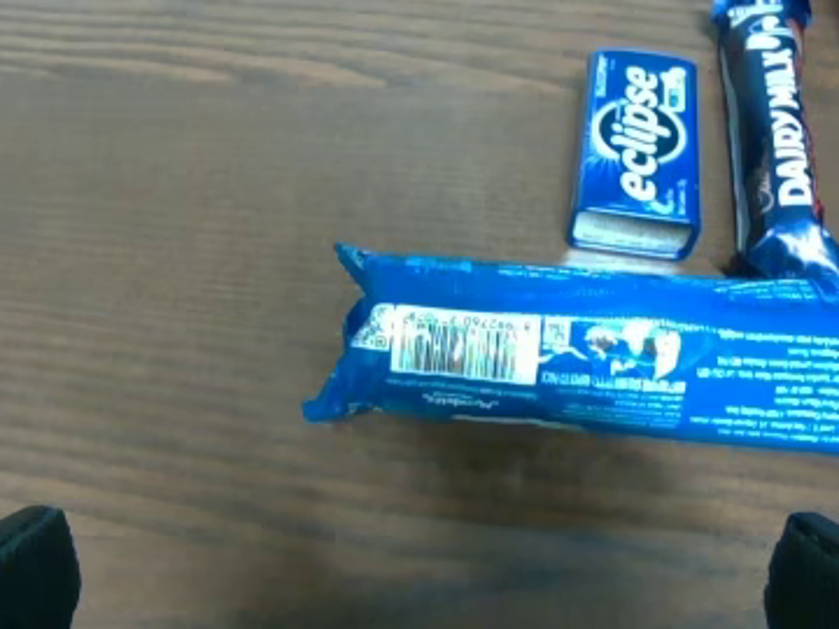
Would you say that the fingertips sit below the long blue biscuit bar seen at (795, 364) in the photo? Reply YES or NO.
YES
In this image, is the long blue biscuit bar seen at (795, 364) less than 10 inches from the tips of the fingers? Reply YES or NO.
YES
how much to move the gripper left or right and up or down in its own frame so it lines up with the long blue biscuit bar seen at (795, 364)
3.7 inches right and 1.0 inches down
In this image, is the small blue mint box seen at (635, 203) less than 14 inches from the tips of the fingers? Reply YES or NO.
YES
